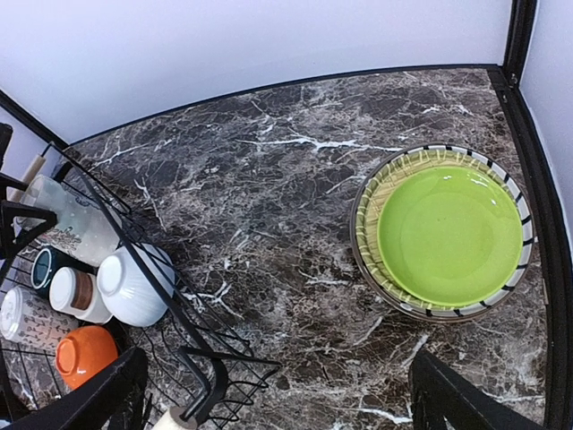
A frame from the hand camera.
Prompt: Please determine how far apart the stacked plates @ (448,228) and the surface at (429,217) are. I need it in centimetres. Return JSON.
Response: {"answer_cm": 2.4}

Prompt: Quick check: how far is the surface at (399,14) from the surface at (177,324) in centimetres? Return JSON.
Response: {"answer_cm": 55.6}

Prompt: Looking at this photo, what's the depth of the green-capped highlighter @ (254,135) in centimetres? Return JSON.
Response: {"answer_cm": null}

